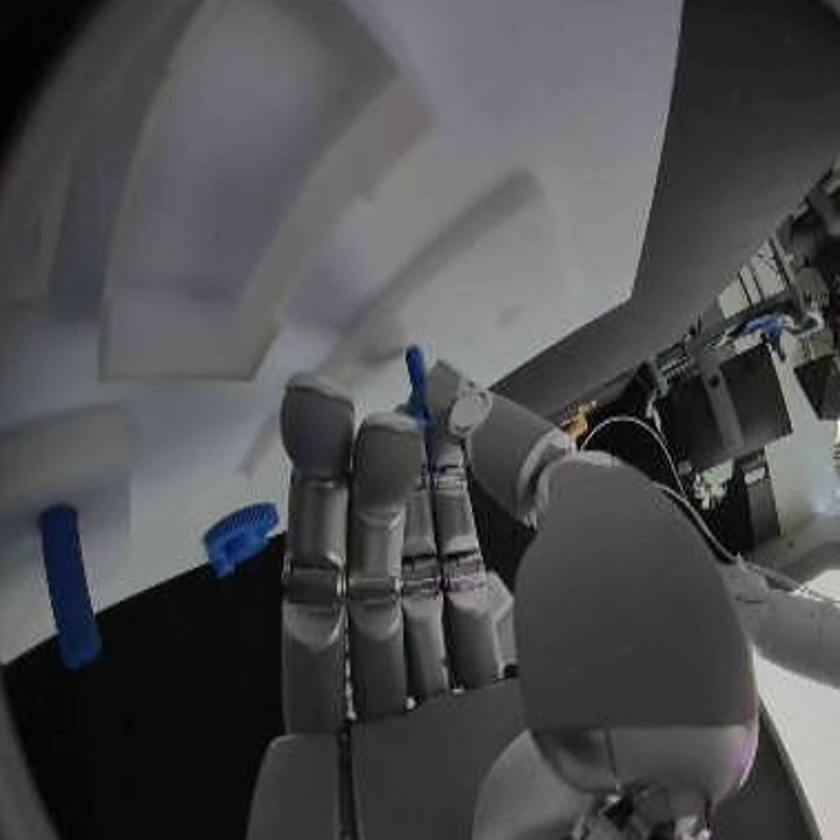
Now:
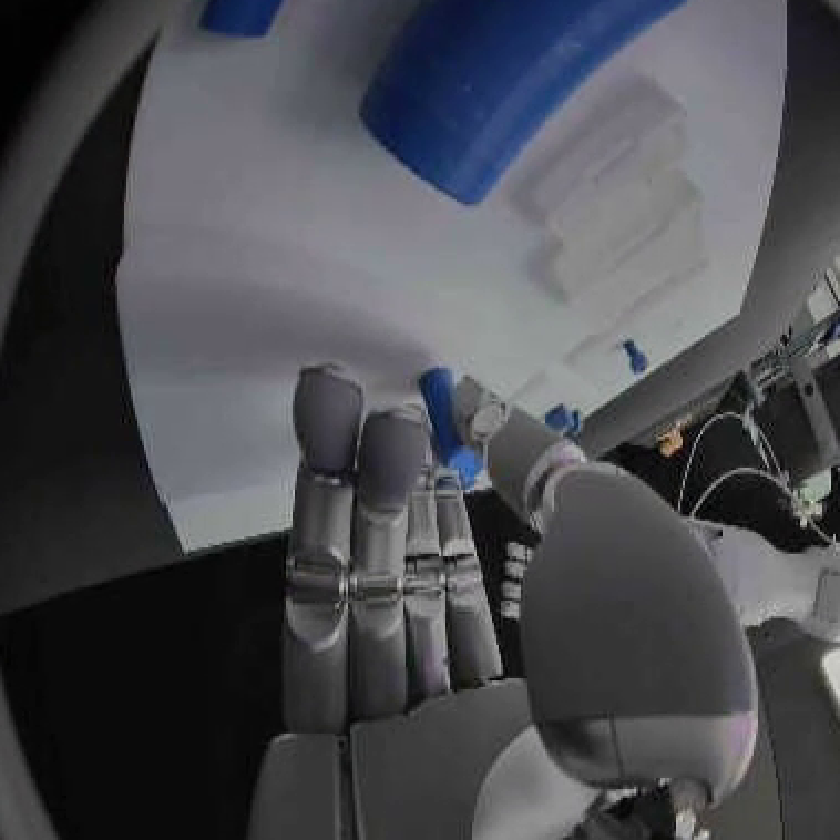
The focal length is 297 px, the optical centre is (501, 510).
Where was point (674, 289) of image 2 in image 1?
[480, 249]
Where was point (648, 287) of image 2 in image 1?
[401, 250]
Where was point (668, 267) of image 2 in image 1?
[435, 201]
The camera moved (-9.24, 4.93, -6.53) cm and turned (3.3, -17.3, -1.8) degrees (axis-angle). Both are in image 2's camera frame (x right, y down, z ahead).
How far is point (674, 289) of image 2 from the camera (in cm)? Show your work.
Match in image 1: (480, 249)
Lens distortion: too large to triangulate
Estimated depth ~ 15.7 cm
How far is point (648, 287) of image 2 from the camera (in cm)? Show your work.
Match in image 1: (401, 250)
Lens distortion: too large to triangulate
Estimated depth ~ 14.7 cm
